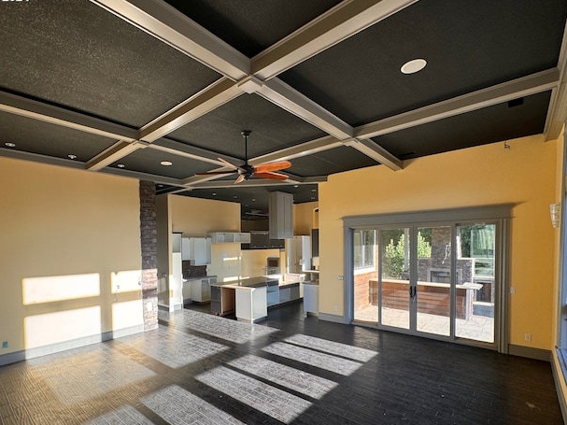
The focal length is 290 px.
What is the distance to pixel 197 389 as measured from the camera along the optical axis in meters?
3.80

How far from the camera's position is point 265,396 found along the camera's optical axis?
11.8 ft

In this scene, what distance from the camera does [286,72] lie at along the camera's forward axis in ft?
9.46

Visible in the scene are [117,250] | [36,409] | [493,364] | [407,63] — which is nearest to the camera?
[407,63]

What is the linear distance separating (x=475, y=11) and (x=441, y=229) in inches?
169

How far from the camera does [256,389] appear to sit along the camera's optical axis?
3781mm

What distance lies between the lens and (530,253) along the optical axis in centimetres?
463

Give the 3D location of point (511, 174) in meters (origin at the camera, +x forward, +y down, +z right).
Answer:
(4.81, -0.64, 3.78)

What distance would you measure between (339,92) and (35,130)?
4.22 meters

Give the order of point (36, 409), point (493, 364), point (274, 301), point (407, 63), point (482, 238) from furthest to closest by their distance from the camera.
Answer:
point (274, 301), point (482, 238), point (493, 364), point (36, 409), point (407, 63)

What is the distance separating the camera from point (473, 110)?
3648 millimetres

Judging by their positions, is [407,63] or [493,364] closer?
[407,63]

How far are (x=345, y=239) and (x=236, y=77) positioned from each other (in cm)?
484

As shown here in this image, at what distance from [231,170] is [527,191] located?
4.75 metres

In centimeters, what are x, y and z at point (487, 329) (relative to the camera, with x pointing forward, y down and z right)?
(509, 205, 358)

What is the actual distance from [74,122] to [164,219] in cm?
475

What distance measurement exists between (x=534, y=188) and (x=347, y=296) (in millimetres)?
3987

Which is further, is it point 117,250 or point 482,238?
point 117,250

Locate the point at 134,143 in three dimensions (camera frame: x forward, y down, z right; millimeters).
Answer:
(4361, -1027, -2219)

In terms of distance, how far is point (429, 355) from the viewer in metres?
4.78

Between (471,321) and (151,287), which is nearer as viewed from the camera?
(471,321)

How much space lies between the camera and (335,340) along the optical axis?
18.2ft

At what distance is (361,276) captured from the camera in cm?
673
